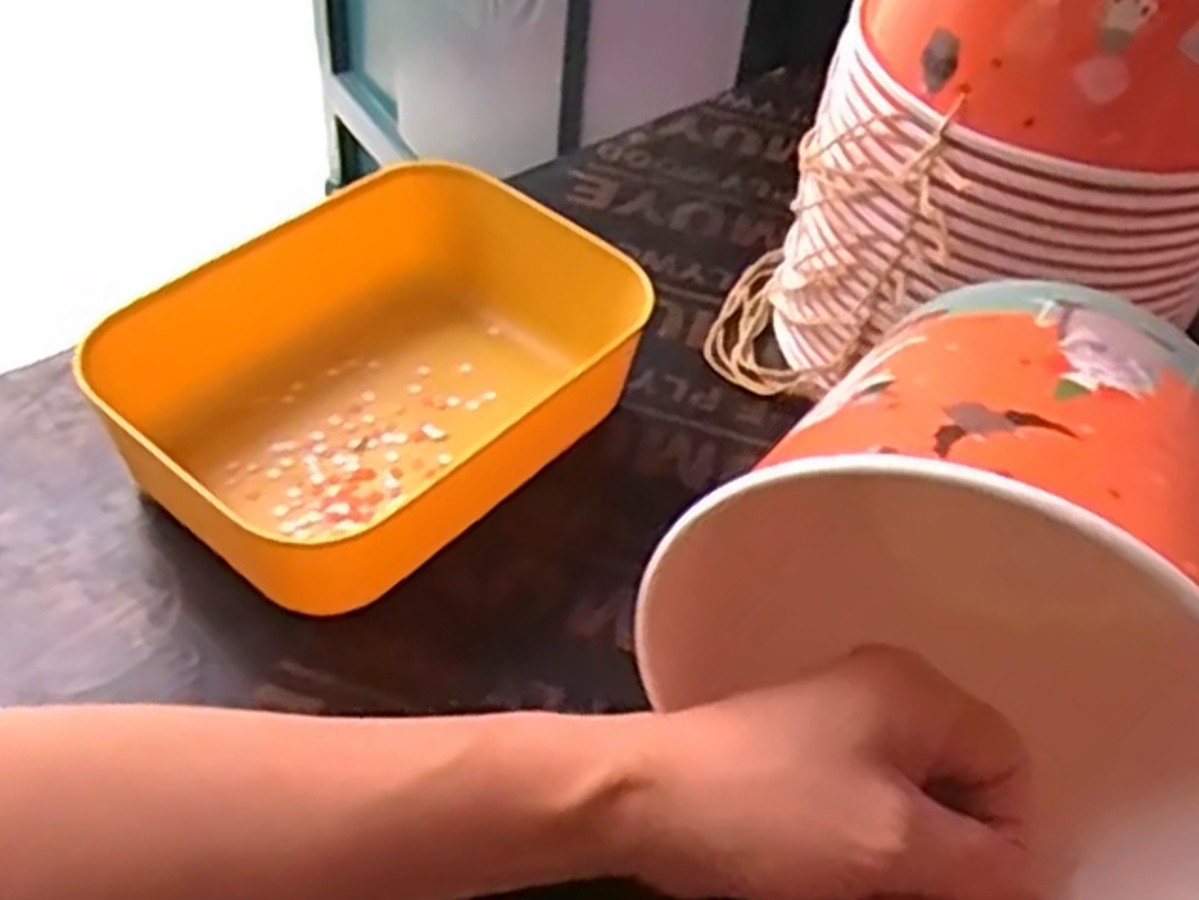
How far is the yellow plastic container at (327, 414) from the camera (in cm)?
45.1
